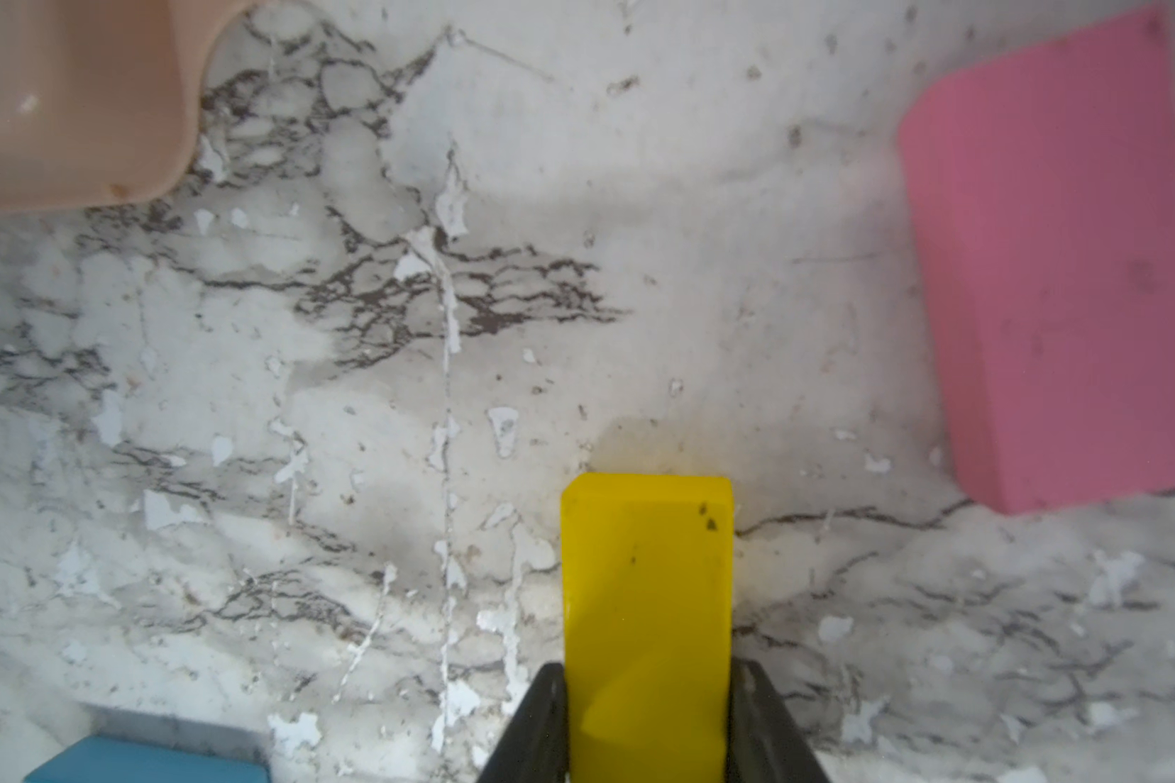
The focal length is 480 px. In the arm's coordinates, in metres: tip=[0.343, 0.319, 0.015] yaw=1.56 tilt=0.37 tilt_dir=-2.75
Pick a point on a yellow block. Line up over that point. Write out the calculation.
Yellow block: at (647, 590)
Spot straight below the gripper: (640, 695)
Error right in the picture ≈ 0.003 m
Error up in the picture ≈ 0.026 m
Picture right, in the arm's axes = (cos(yaw), sin(yaw)) = (cos(1.56), sin(1.56)) = (0.011, 1.000)
Picture up, in the arm's axes = (-sin(yaw), cos(yaw)) = (-1.000, 0.011)
Move = error right × picture right + error up × picture up = 0.003 × (0.011, 1.000) + 0.026 × (-1.000, 0.011) = (-0.026, 0.003) m
New position = tip + move = (0.343, 0.319) + (-0.026, 0.003) = (0.317, 0.322) m
Distance to move = √((-0.026)² + 0.003²) = 0.026 m
Already lined up (within 0.02 m)? 0.026 ≥ 0.02, so no
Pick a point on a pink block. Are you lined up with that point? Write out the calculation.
Pink block: at (1058, 273)
Spot straight below the gripper: (640, 695)
Error right in the picture ≈ 0.060 m
Error up in the picture ≈ 0.074 m
Picture right, in the arm's axes = (cos(yaw), sin(yaw)) = (cos(1.56), sin(1.56)) = (0.011, 1.000)
Picture up, in the arm's axes = (-sin(yaw), cos(yaw)) = (-1.000, 0.011)
Move = error right × picture right + error up × picture up = 0.060 × (0.011, 1.000) + 0.074 × (-1.000, 0.011) = (-0.073, 0.061) m
New position = tip + move = (0.343, 0.319) + (-0.073, 0.061) = (0.270, 0.380) m
Distance to move = √((-0.073)² + 0.061²) = 0.095 m
Lined up (within 0.02 m)? 0.095 ≥ 0.02, so no
